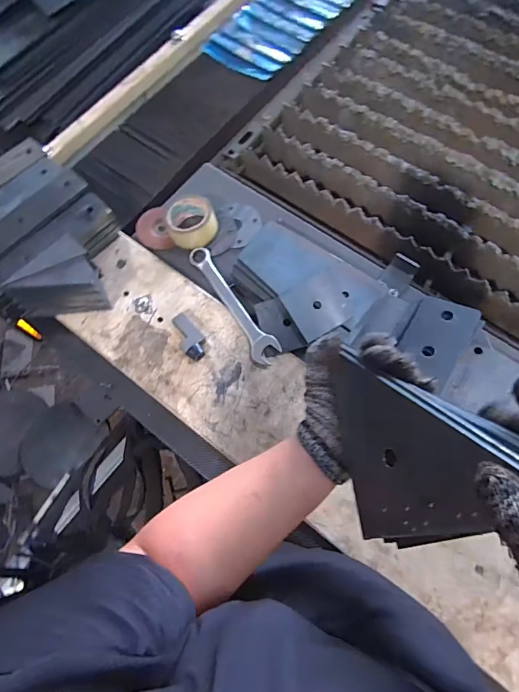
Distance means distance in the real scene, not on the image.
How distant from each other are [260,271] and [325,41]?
0.739 meters

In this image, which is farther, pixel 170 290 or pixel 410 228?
pixel 410 228

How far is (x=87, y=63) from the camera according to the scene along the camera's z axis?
6.210 feet

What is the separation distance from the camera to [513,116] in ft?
2.995

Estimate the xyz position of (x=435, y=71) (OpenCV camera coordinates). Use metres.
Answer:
(0.429, -0.669, 0.956)

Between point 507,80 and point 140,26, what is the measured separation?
1.759 m

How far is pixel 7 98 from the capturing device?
75.44 inches

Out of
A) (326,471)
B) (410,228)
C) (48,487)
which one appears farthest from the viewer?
(48,487)

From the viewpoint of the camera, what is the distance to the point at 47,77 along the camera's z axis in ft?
6.136

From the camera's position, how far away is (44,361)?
1.600 metres

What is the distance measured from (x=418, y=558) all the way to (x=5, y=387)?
5.259 feet

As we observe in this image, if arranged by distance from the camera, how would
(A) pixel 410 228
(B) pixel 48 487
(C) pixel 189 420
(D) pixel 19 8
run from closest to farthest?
1. (C) pixel 189 420
2. (A) pixel 410 228
3. (B) pixel 48 487
4. (D) pixel 19 8

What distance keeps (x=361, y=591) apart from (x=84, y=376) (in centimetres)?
143.4

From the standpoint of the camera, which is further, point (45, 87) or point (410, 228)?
point (45, 87)

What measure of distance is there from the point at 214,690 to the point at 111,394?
143.1cm

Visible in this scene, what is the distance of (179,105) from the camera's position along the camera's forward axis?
3.189ft

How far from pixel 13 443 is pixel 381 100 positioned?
5.377 ft

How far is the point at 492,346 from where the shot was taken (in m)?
0.704

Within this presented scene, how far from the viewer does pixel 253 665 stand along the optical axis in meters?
0.224

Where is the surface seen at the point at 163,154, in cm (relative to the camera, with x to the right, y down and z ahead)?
(-22.4, -44.6, 91.8)

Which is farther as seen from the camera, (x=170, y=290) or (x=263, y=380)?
(x=170, y=290)

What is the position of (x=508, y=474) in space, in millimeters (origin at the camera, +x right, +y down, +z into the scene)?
(142, 73, 226)

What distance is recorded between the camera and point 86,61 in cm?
188.7
